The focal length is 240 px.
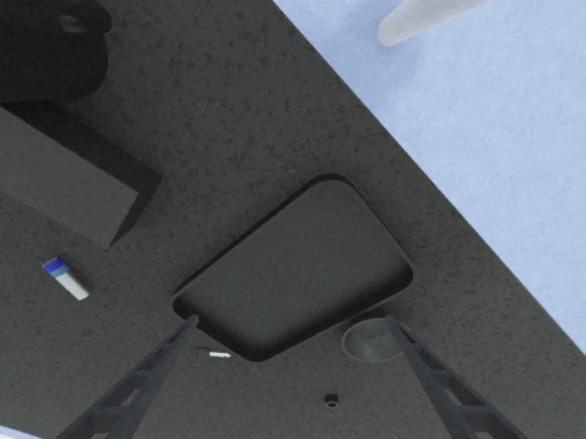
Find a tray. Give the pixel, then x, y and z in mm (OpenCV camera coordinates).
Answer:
[297, 273], at (4, 56, 249)

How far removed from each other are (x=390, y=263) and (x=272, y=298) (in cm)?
12.9

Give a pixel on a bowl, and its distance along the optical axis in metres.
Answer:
(371, 339), 0.292 metres

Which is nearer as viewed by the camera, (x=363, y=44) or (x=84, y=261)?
(x=84, y=261)

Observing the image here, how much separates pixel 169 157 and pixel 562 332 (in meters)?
0.46

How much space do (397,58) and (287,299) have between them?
1.01m

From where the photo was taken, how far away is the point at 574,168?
1.07 meters

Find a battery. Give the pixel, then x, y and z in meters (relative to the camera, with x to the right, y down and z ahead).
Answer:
(67,278), at (-0.233, 0.061, 0.251)

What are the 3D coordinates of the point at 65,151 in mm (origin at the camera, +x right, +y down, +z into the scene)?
(-151, -45, 161)

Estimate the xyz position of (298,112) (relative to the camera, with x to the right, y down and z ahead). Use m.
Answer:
(0.004, -0.079, 0.178)

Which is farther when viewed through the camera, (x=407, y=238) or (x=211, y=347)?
(x=211, y=347)

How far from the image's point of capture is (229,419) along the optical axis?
0.41 metres

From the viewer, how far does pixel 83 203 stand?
180 mm

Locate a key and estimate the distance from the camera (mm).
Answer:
[207, 353], 320 mm

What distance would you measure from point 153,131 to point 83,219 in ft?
0.28

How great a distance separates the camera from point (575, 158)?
1.05 m

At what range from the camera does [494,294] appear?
257 millimetres

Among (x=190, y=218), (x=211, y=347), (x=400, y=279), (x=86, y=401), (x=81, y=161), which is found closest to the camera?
(x=81, y=161)

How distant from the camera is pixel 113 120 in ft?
0.61

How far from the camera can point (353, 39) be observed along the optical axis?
0.88 m

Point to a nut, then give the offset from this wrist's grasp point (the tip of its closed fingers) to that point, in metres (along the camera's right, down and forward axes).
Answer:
[331,401], offset (0.057, 0.206, 0.210)

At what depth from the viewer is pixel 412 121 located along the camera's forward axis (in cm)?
99.7
